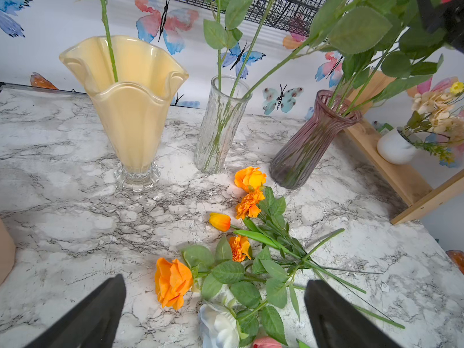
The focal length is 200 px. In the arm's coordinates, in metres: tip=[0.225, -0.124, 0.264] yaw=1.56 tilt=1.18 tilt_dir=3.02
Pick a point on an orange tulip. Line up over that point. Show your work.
Orange tulip: at (220, 220)
Where the gripper would land: (168, 331)
Gap right in the picture ≈ 0.071 m
Gap up in the picture ≈ 0.157 m
Picture right, in the arm's axes = (cos(yaw), sin(yaw)) = (cos(1.56), sin(1.56)) = (0.011, 1.000)
Picture up, in the arm's axes = (-sin(yaw), cos(yaw)) = (-1.000, 0.011)
Move = gap right * picture right + gap up * picture up = 0.071 * (0.011, 1.000) + 0.157 * (-1.000, 0.011) = (-0.156, 0.073) m
Target = tip + move = (0.225, -0.124) + (-0.156, 0.073) = (0.069, -0.051) m
Distance to move = sqrt((-0.156)^2 + 0.073^2) = 0.172 m
Already lined up (within 0.02 m)? 0.172 >= 0.02, so no
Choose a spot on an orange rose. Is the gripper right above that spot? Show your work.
Orange rose: at (174, 276)
Where the gripper would land: (168, 331)
Gap right in the picture ≈ -0.005 m (as if seen from straight overhead; perspective puts the point's pixel right of the landing spot)
Gap up in the picture ≈ 0.057 m
Picture right, in the arm's axes = (cos(yaw), sin(yaw)) = (cos(1.56), sin(1.56)) = (0.011, 1.000)
Picture up, in the arm's axes = (-sin(yaw), cos(yaw)) = (-1.000, 0.011)
Move = gap right * picture right + gap up * picture up = -0.005 * (0.011, 1.000) + 0.057 * (-1.000, 0.011) = (-0.057, -0.004) m
Target = tip + move = (0.225, -0.124) + (-0.057, -0.004) = (0.168, -0.128) m
Distance to move = sqrt((-0.057)^2 + (-0.004)^2) = 0.057 m
Lined up (within 0.02 m)? 0.057 >= 0.02, so no
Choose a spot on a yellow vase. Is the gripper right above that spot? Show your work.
Yellow vase: at (131, 102)
Where the gripper would land: (168, 331)
Gap right in the picture ≈ -0.090 m
Gap up in the picture ≈ 0.194 m
Picture right, in the arm's axes = (cos(yaw), sin(yaw)) = (cos(1.56), sin(1.56)) = (0.011, 1.000)
Picture up, in the arm's axes = (-sin(yaw), cos(yaw)) = (-1.000, 0.011)
Move = gap right * picture right + gap up * picture up = -0.090 * (0.011, 1.000) + 0.194 * (-1.000, 0.011) = (-0.195, -0.088) m
Target = tip + move = (0.225, -0.124) + (-0.195, -0.088) = (0.030, -0.212) m
Distance to move = sqrt((-0.195)^2 + (-0.088)^2) = 0.214 m
Lined up (within 0.02 m)? 0.214 >= 0.02, so no
